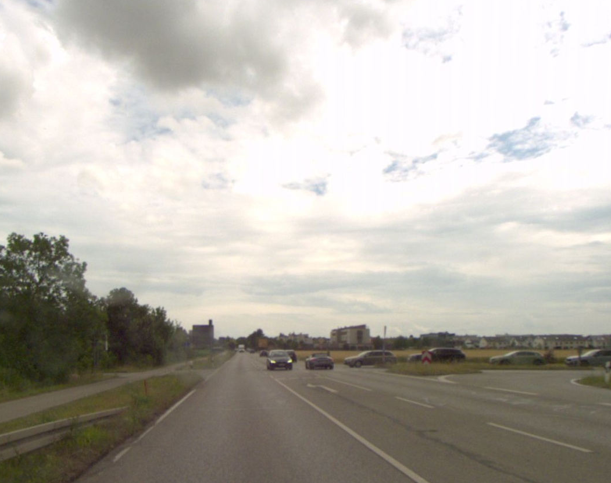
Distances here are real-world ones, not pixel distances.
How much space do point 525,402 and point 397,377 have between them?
44.4ft

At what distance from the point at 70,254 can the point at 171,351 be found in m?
44.2

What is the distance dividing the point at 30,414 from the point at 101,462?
874 centimetres

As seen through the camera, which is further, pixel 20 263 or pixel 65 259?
pixel 65 259

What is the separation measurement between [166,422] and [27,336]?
59.0 ft

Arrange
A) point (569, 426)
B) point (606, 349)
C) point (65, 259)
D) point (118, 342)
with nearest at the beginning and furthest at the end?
point (569, 426) → point (65, 259) → point (606, 349) → point (118, 342)

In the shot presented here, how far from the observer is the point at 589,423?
1079cm

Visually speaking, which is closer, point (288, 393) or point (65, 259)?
point (288, 393)

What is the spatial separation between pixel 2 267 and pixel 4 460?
25.4 meters

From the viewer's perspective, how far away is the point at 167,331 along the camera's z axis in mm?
75702

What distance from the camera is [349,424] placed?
11139 mm

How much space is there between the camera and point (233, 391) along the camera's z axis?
67.2 feet

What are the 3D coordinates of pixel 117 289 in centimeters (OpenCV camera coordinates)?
(-1937, 478, 5258)

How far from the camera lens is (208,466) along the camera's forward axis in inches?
281

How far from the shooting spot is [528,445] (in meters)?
8.46

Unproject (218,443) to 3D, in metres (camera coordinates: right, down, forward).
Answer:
(-1.60, 3.61, 8.98)

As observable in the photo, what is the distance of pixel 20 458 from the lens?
5.76 metres

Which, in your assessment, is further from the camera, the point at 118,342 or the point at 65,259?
the point at 118,342

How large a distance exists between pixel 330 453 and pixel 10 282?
78.1ft

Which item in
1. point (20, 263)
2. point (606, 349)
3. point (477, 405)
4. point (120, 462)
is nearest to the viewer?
point (120, 462)

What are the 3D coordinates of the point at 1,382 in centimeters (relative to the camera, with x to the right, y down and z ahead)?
(-1404, 629, 2224)

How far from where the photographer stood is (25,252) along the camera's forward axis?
28.2 m

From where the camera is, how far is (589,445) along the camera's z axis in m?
8.59
